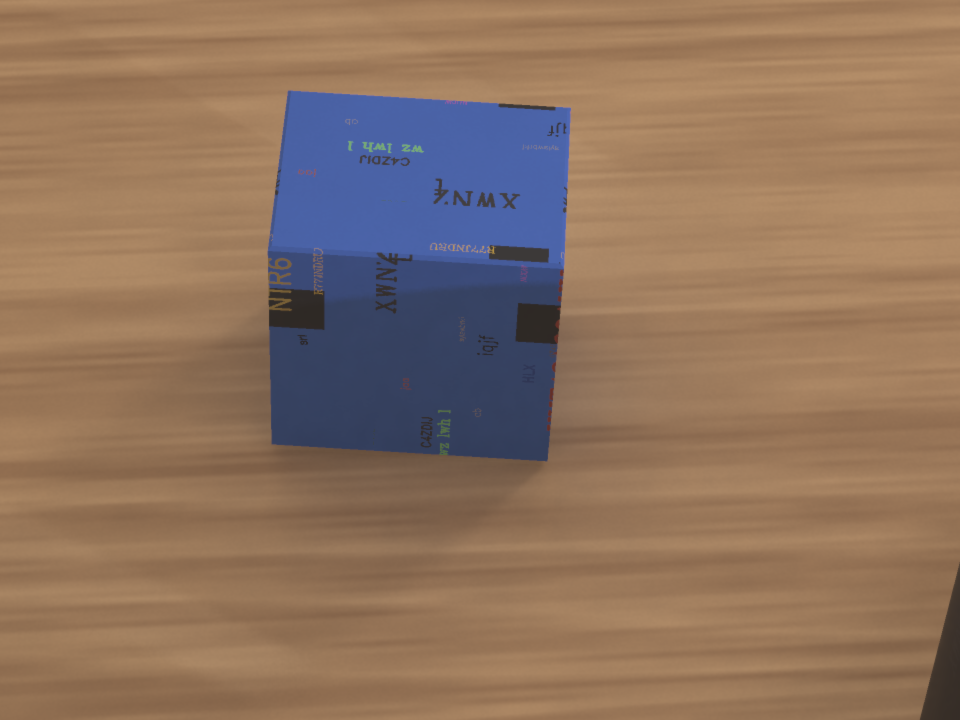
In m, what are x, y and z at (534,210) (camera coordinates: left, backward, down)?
(-0.012, -0.678, -0.032)

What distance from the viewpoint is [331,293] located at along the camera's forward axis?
0.678 meters

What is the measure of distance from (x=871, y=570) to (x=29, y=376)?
198mm

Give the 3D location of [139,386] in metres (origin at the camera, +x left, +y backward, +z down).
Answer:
(0.079, -0.729, 0.006)

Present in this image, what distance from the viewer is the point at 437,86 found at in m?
0.797

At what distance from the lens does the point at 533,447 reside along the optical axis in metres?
0.714

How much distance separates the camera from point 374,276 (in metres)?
0.673

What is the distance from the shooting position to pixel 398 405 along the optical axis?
705 millimetres

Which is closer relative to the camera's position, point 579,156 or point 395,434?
point 395,434

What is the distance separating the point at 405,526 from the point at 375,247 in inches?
2.80

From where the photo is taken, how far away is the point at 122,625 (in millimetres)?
685

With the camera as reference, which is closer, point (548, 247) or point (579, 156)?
point (548, 247)

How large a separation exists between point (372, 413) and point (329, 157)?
0.061 metres

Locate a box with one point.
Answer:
(417, 275)

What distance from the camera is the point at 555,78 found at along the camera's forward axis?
800 millimetres

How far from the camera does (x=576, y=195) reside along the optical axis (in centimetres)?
77.4

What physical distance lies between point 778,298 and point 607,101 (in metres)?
0.076

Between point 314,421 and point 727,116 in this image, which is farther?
point 727,116
